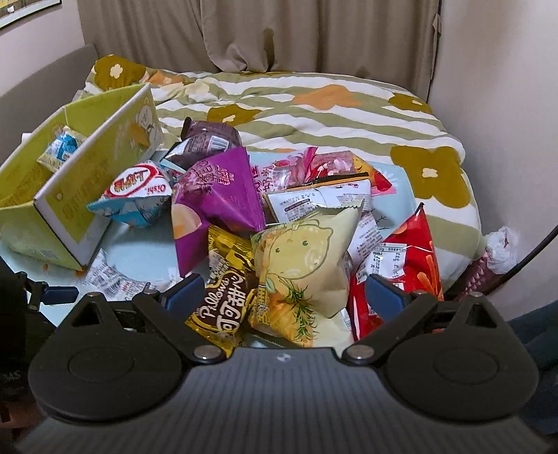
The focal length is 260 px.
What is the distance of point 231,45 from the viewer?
1146 millimetres

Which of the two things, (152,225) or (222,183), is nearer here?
(222,183)

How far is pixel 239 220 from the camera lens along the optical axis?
8.64 inches

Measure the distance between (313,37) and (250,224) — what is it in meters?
1.298

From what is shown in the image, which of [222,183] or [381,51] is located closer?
[222,183]

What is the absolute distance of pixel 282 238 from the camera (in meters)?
0.175

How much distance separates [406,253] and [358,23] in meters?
1.337

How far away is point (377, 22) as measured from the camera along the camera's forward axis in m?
0.967

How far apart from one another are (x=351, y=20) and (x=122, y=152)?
1.272 meters

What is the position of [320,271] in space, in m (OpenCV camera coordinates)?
(0.023, 0.034, 0.155)

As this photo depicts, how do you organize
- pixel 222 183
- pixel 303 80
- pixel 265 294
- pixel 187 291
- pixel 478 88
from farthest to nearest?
pixel 303 80
pixel 478 88
pixel 222 183
pixel 265 294
pixel 187 291

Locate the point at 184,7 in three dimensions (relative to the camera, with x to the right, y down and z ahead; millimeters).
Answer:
(-529, -1133, 987)

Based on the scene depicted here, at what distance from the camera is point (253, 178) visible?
26.7 centimetres

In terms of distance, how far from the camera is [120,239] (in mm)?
294

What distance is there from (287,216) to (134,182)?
0.177 meters

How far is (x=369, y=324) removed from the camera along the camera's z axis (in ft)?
0.507

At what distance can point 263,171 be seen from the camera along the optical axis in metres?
0.292

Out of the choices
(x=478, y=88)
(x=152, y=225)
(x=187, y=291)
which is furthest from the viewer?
(x=478, y=88)

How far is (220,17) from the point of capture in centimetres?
99.8

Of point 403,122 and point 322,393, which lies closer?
point 322,393

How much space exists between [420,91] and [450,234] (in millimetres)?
1035

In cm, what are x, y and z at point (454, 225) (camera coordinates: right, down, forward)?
(40.6, 2.1, 51.7)

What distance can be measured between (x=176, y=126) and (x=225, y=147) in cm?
66.8
